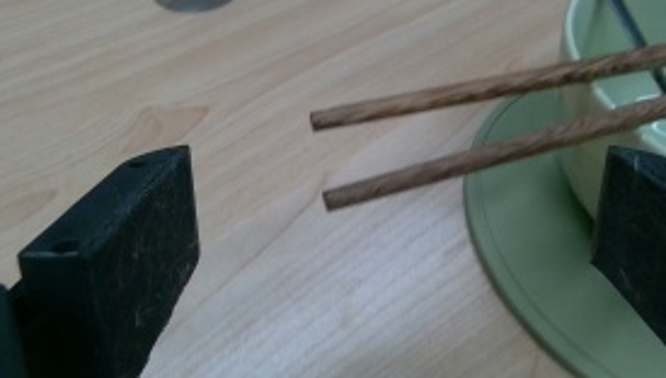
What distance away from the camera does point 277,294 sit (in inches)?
6.90

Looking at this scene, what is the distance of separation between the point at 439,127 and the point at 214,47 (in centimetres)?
11.7

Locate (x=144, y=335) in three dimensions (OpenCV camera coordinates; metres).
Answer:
(-0.027, 0.021, 0.079)

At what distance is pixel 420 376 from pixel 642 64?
10.4 centimetres

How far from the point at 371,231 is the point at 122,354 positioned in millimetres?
125

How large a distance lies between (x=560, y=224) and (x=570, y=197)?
0.044ft

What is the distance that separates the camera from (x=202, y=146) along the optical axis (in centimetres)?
21.4

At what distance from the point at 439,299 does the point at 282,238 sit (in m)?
0.058

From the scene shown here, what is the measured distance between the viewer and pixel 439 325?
16.8 centimetres

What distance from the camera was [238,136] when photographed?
0.218 m

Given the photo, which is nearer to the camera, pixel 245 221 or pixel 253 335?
pixel 253 335

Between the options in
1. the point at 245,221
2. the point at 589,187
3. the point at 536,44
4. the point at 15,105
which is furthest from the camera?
the point at 536,44

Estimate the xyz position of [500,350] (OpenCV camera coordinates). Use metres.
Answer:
(0.051, 0.049, 0.163)

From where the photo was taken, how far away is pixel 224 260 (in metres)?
0.183

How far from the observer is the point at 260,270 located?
0.180m

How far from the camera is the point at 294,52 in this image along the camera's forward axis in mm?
251

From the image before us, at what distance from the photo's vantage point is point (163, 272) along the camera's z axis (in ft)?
0.278

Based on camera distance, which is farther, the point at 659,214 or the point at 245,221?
the point at 245,221

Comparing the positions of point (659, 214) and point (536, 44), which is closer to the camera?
point (659, 214)

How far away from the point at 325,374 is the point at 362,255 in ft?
0.136

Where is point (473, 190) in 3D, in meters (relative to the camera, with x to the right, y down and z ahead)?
(0.052, 0.000, 0.195)

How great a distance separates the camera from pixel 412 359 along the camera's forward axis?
0.162 metres

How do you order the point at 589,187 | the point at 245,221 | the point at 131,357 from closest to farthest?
the point at 131,357 < the point at 589,187 < the point at 245,221
